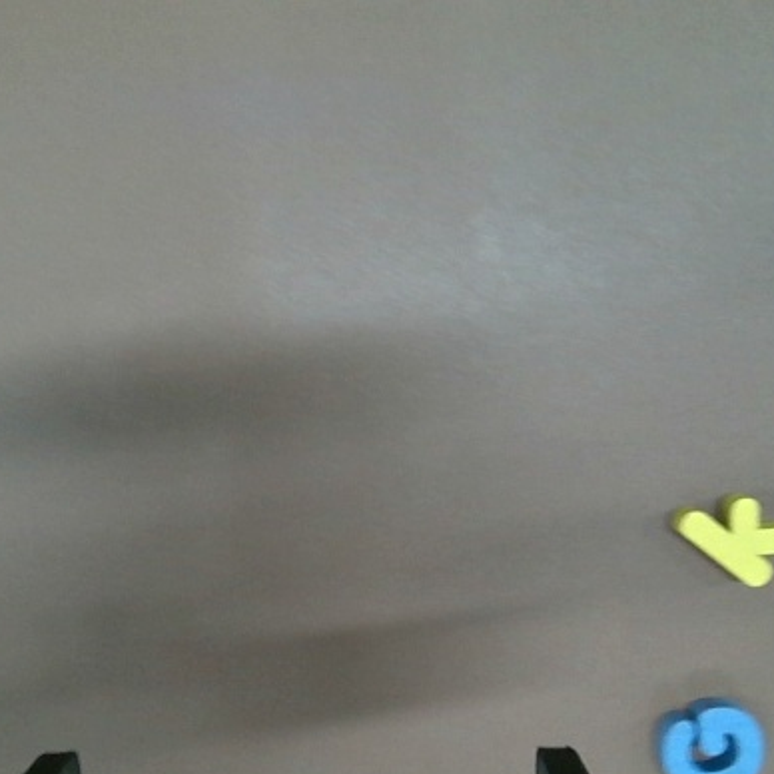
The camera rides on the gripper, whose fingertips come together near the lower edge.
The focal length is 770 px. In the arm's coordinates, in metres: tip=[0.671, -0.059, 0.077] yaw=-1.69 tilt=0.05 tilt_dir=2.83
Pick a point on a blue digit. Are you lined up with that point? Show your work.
Blue digit: pixel (709, 741)
Where the gripper would land: (326, 630)
Error right in the image ≈ 0.120 m
Error up in the image ≈ -0.037 m
Image right, in the arm's axes = (cos(yaw), sin(yaw)) = (cos(-1.69), sin(-1.69)) = (-0.119, -0.993)
Image up, in the arm's axes = (-sin(yaw), cos(yaw)) = (0.993, -0.119)
Move = error right × image right + error up × image up = 0.120 × (-0.119, -0.993) + (-0.037) × (0.993, -0.119) = (-0.051, -0.115) m
Goal = tip + move = (0.671, -0.059) + (-0.051, -0.115) = (0.620, -0.174) m
Length of the move = √((-0.051)² + (-0.115)²) = 0.126 m
Lined up (within 0.02 m)? 0.126 ≥ 0.02, so no
